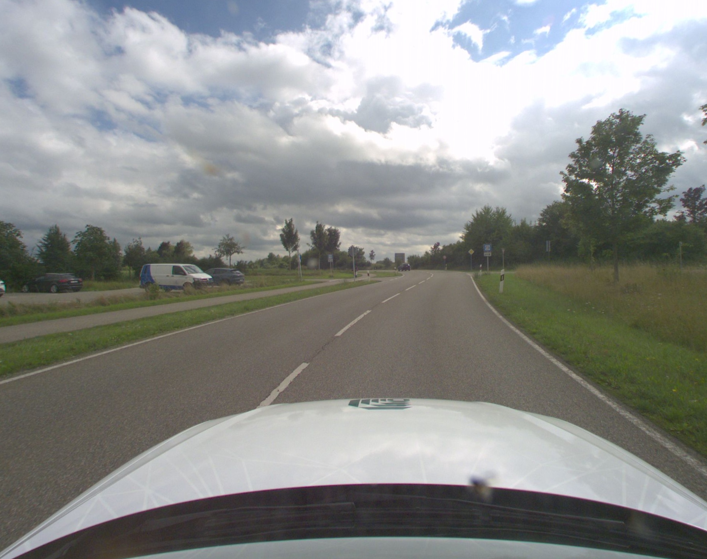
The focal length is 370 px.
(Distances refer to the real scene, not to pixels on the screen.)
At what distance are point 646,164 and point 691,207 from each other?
36.0 meters

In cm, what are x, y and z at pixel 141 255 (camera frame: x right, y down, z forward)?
(-2470, -290, 4528)

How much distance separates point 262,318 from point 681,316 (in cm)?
1011

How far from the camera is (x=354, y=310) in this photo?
11350 millimetres

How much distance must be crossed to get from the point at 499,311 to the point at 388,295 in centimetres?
625

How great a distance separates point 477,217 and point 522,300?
47082 mm

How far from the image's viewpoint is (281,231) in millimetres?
51517

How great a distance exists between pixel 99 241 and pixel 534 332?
35.9 meters

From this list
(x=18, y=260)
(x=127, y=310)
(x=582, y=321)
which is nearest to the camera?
(x=582, y=321)

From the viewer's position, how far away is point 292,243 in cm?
5260

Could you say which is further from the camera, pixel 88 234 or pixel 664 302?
pixel 88 234

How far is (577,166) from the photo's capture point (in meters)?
15.7

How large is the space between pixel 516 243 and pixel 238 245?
119ft

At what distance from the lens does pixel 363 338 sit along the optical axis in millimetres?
7300

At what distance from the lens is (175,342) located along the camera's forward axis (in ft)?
23.9

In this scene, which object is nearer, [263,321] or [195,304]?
[263,321]

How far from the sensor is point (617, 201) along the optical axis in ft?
50.5

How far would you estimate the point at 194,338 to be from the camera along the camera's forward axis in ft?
25.2

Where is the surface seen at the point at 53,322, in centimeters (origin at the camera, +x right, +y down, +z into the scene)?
(-895, 126, 1185)

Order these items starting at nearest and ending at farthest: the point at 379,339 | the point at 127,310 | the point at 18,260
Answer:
the point at 379,339, the point at 127,310, the point at 18,260

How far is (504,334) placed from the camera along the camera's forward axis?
7.44 meters

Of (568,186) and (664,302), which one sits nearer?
(664,302)

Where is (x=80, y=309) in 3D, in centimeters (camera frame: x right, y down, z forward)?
(-1151, 120, 1665)
